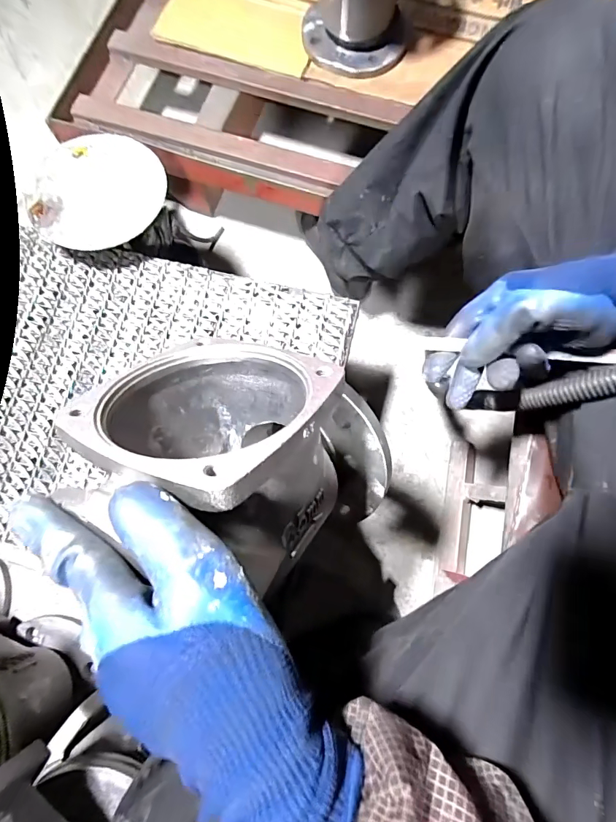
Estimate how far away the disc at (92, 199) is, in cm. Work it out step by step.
Edge pixels: (22, 193), (166, 193)
Real size: about 17.9 cm
Size in the image = 166 - 22 = 144 px
Focal length: about 410 px
Distance from the camera = focal length * real size / size in the image = 410 * 17.9 / 144 = 51.0 cm
